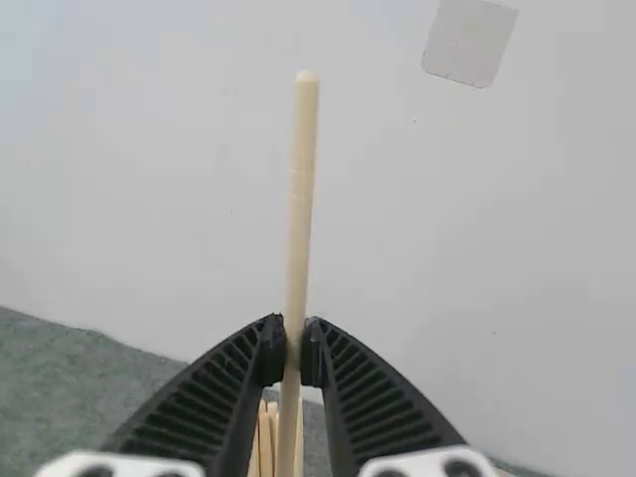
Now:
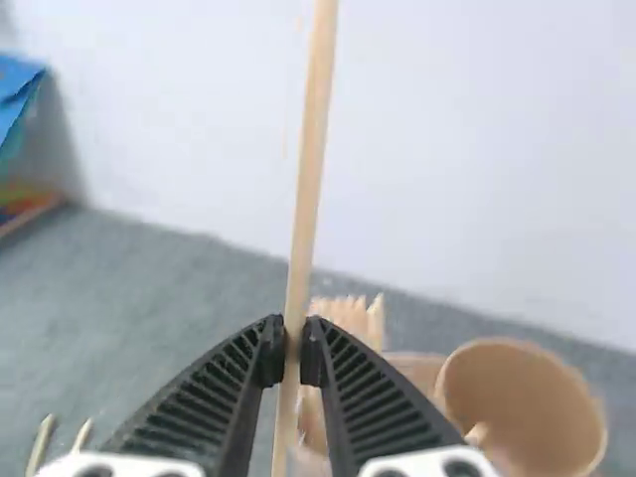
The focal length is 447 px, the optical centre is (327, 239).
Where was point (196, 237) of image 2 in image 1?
[81, 333]
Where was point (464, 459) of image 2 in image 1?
on the gripper
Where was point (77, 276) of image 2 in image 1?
out of view
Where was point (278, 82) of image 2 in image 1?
[200, 160]
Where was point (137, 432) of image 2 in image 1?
on the gripper
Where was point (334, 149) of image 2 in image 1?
[257, 236]
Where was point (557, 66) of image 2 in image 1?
[488, 164]
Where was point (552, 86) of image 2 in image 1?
[483, 184]
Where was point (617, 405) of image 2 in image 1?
out of view
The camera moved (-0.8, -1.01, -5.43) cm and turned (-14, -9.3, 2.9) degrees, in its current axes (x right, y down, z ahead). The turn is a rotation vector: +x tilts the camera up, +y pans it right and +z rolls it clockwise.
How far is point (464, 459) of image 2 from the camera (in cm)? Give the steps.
Match in image 1: it moves with the camera, so can't triangulate
Estimated depth ≈ 7.3 cm
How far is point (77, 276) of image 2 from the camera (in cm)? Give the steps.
Match in image 1: out of view, so can't triangulate
Estimated depth ≈ 52.2 cm
